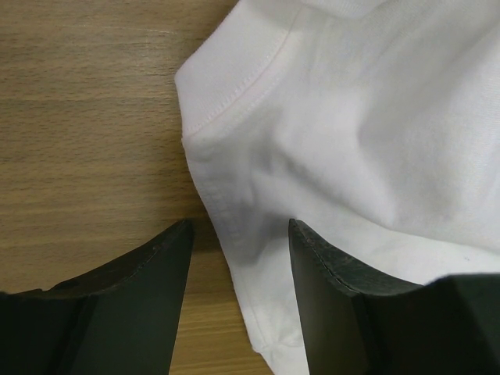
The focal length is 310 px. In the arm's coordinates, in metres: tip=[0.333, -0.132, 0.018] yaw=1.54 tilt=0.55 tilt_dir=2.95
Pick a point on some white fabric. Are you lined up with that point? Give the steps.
White fabric: at (344, 116)
Going straight down, the gripper lands at: (239, 223)
Error right in the picture ≈ 0.048 m
Error up in the picture ≈ 0.052 m
Picture right, in the arm's axes = (cos(yaw), sin(yaw)) = (cos(1.54), sin(1.54)) = (0.031, 1.000)
Picture up, in the arm's axes = (-sin(yaw), cos(yaw)) = (-1.000, 0.031)
Move = error right * picture right + error up * picture up = 0.048 * (0.031, 1.000) + 0.052 * (-1.000, 0.031) = (-0.051, 0.050) m
Goal = tip + move = (0.333, -0.132) + (-0.051, 0.050) = (0.282, -0.082) m
Length of the move = sqrt((-0.051)^2 + 0.050^2) = 0.071 m
Lined up (within 0.02 m)? 0.071 >= 0.02, so no
